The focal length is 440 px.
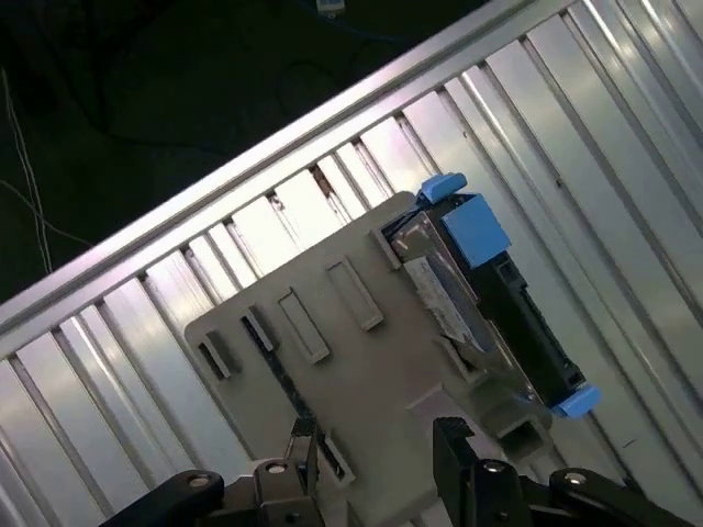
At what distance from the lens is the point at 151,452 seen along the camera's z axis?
0.338 metres

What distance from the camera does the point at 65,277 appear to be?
34.0 centimetres

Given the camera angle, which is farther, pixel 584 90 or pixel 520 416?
pixel 584 90

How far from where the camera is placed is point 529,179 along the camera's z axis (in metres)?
0.349

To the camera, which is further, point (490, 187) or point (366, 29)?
point (366, 29)

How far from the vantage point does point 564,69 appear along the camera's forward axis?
13.80 inches

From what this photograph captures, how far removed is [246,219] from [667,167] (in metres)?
0.342

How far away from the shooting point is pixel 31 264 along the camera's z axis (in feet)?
3.836

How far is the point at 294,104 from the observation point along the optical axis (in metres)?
1.183

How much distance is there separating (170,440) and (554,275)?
33.0 centimetres

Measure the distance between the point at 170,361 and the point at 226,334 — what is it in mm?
52

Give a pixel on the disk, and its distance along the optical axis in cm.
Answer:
(483,296), 18.9 cm

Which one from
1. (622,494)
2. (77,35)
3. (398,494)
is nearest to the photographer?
(622,494)

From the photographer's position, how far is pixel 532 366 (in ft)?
0.618

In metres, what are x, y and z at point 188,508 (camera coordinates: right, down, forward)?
(-0.036, 0.054, 0.097)

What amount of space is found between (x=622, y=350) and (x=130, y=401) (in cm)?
39.2

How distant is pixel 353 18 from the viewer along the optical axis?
118.8 centimetres

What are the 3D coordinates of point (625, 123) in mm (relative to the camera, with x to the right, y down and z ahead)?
(225, -118, 350)
